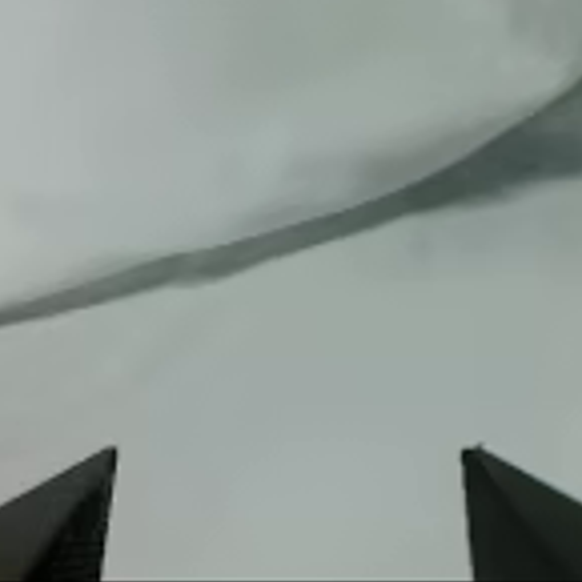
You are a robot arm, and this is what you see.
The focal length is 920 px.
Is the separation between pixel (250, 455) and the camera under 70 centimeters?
yes

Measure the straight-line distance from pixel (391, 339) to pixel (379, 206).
4.1 centimeters

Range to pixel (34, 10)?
33.9 centimeters

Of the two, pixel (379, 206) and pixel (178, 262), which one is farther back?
pixel (178, 262)

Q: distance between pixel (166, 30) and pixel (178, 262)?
7.9 centimeters

